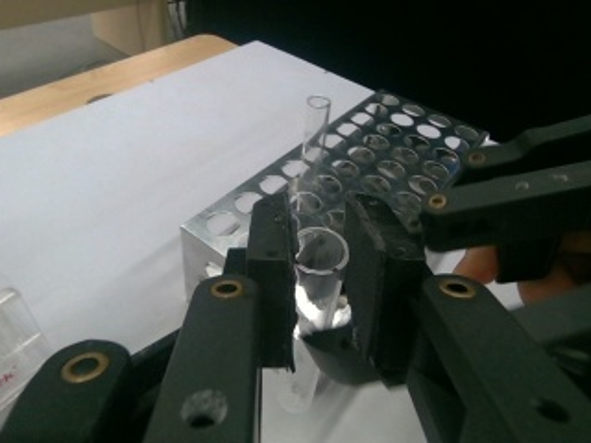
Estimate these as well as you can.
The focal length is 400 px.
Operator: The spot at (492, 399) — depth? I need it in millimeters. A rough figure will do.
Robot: 51 mm.
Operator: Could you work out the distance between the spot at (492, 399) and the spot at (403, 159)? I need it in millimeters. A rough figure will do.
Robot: Looks like 252 mm.
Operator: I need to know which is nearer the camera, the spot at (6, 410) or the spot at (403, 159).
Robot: The spot at (6, 410) is closer to the camera.
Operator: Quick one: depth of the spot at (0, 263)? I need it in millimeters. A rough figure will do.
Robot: The camera is 263 mm from the spot at (0, 263).
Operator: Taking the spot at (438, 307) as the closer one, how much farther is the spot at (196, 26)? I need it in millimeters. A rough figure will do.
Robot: Estimated 1373 mm.
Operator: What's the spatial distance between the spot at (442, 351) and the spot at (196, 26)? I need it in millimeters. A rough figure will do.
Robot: approx 1607 mm
